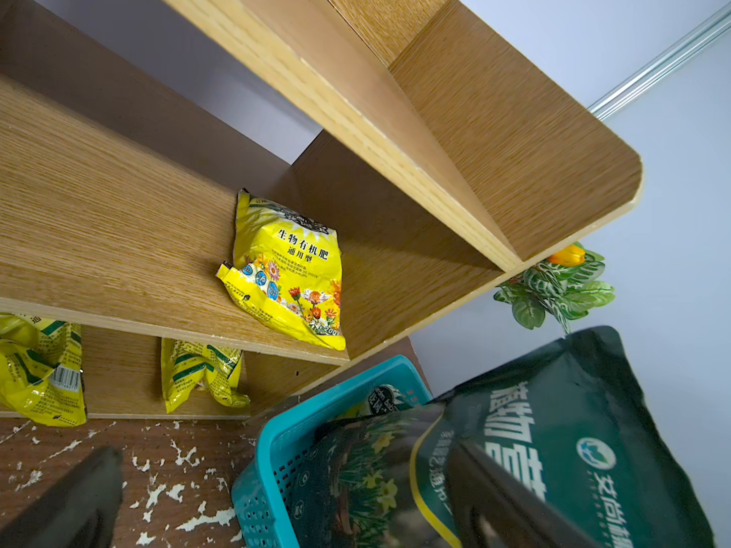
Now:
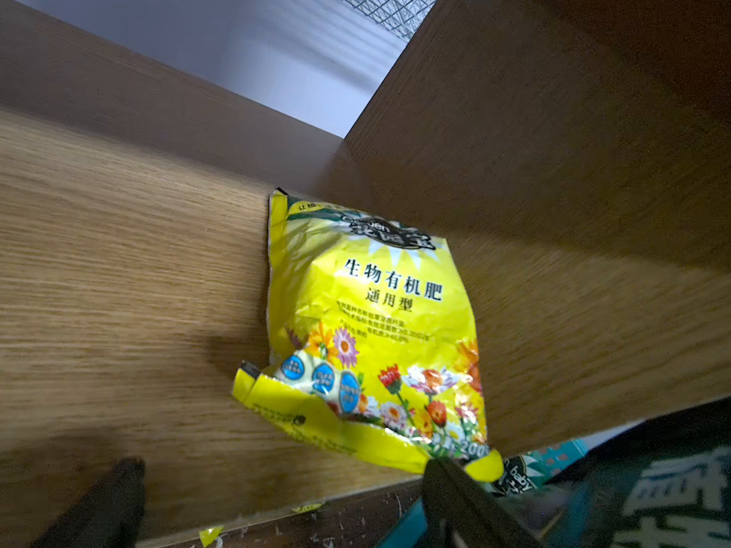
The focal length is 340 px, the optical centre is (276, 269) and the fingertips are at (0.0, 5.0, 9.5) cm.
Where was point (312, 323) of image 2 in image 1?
[258, 253]
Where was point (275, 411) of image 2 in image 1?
[236, 287]
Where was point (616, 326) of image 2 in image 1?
[407, 283]
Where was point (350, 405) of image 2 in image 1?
[272, 297]
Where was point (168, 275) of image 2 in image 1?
[180, 222]
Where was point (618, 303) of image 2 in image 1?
[409, 272]
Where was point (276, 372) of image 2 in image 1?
[238, 269]
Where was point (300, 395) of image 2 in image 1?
[249, 282]
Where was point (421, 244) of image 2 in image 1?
[321, 230]
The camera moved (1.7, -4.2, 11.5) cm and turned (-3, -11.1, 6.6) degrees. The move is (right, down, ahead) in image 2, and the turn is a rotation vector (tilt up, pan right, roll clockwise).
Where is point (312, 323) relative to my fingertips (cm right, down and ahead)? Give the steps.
In image 1: (258, 253)
Lens distortion: small
Corrected for the turn = (258, 253) rotated by (3, 11.1, -6.6) degrees = (321, 233)
Shift in y = 233 - 323 = -90 px
Pixels from centre = 233 - 269 = -36 px
Depth = (focal length · move down - pixels from centre · move ahead) / shift = (340 · (-4.2) - (-36) · 11.5) / (-90) = (-1428 - (-414)) / (-90) = -1014 / (-90) = 11.3 cm
Right of the camera = (x - centre x) · depth / focal length = (312 - 276) · 11.3 / 340 = 1.2 cm
Down from the camera = (y - centre y) · depth / focal length = (323 - 269) · 11.3 / 340 = 1.8 cm
Offset = (right, down, depth) - fingertips = (1.2, 1.8, 11.3) - (0.0, 5.0, 9.5) = (1.2, -3.2, 1.8) cm
Would the fingertips close on that exact spot? no
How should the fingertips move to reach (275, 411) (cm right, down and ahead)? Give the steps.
In image 1: (236, 287)
Lens distortion: small
Corrected for the turn = (236, 287) rotated by (3, 11.1, -6.6) degrees = (303, 270)
Shift in y = 270 - 411 = -141 px
Pixels from centre = 270 - 269 = 1 px
Depth = (focal length · move down - pixels from centre · move ahead) / shift = (340 · (-4.2) - 1 · 11.5) / (-141) = (-1428 - 11.5) / (-141) = -1439.5 / (-141) = 10.2 cm
Right of the camera ≈ -0.1 cm
Down from the camera ≈ 4.0 cm
Offset = (right, down, depth) - fingertips = (-0.1, 4.0, 10.2) - (0.0, 5.0, 9.5) = (-0.1, -1.0, 0.7) cm
Would the fingertips close on that exact spot? maybe
